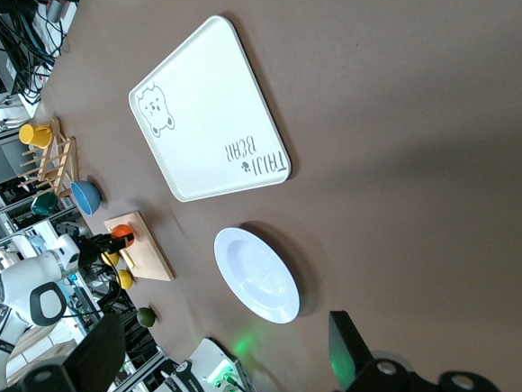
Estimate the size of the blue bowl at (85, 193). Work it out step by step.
True size ≈ 11.8 cm
Opposite edges: (72, 182), (97, 207)
Size in pixels = sqrt((97 - 72)^2 + (207 - 182)^2) = 35 px
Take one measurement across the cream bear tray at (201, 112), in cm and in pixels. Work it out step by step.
True size ≈ 26.7 cm
Opposite edges: (175, 51), (234, 191)
Size in pixels = sqrt((234 - 175)^2 + (191 - 51)^2) = 152 px
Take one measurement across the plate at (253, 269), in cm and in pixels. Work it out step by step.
True size ≈ 21.6 cm
Opposite edges: (217, 236), (296, 315)
Size in pixels = sqrt((296 - 217)^2 + (315 - 236)^2) = 112 px
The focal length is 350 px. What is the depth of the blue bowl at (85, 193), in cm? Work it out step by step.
Depth = focal length * true size / size in pixels = 350 * 11.8 / 35 = 118.0 cm
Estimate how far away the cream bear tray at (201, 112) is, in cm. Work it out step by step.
Depth = focal length * true size / size in pixels = 350 * 26.7 / 152 = 61.5 cm
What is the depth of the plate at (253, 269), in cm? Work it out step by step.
Depth = focal length * true size / size in pixels = 350 * 21.6 / 112 = 67.5 cm
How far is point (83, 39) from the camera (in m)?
0.81
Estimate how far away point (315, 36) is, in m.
0.41
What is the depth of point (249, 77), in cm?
51.0
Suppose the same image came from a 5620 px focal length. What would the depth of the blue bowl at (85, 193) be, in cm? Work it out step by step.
Depth = focal length * true size / size in pixels = 5620 * 11.8 / 35 = 1894.7 cm
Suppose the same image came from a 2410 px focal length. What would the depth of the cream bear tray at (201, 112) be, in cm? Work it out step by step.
Depth = focal length * true size / size in pixels = 2410 * 26.7 / 152 = 423.3 cm
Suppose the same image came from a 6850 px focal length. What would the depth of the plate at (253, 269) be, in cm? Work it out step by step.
Depth = focal length * true size / size in pixels = 6850 * 21.6 / 112 = 1321.1 cm
